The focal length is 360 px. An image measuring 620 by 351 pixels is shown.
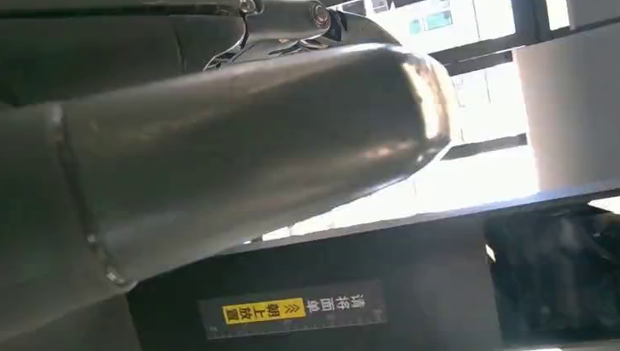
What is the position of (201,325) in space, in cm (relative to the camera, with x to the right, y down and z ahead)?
(-11.3, 15.6, 36.2)

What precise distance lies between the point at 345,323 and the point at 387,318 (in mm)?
40

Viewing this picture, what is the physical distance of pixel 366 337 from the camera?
33.5 cm

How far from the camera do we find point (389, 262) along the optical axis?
0.331 meters

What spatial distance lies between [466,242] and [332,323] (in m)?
0.147

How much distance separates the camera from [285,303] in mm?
346

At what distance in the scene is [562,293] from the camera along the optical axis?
314 mm

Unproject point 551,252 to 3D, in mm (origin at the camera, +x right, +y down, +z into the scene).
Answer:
(213, 68, 315)

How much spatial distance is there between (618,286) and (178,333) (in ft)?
1.365

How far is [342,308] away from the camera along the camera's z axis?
0.338 meters

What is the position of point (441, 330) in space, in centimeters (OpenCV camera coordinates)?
(12.1, 14.4, 32.7)

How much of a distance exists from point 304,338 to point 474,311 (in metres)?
0.161

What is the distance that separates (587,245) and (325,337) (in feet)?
0.815

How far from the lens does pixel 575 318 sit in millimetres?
313

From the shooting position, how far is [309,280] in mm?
342

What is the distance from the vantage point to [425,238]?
32.7 centimetres

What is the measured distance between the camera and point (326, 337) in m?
0.340

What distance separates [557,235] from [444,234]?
97mm
